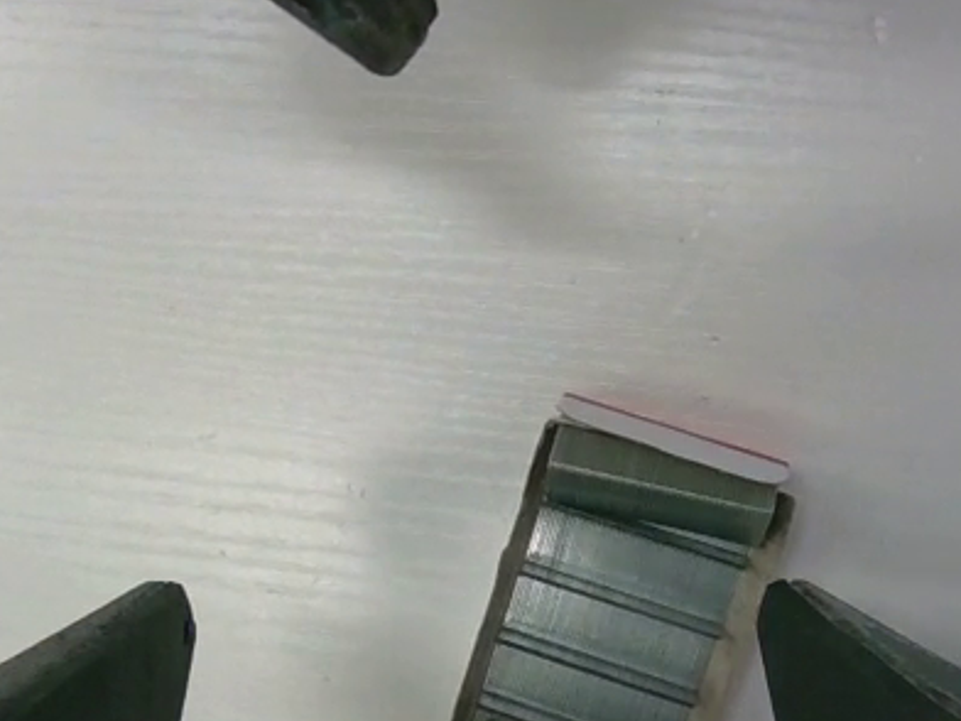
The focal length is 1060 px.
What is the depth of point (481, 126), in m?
0.18
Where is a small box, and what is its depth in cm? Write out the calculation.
Pixel: (614, 648)
Endpoints: (494, 591), (739, 669)
Span in the image = sqrt((739 - 494)**2 + (669 - 591)**2) = 257 px
True span ~ 4.5 cm
Distance = focal length * true span / span in the image = 1060 * 4.5 / 257 = 18.6 cm
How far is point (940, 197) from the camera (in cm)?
16.6
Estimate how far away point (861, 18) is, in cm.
16.4
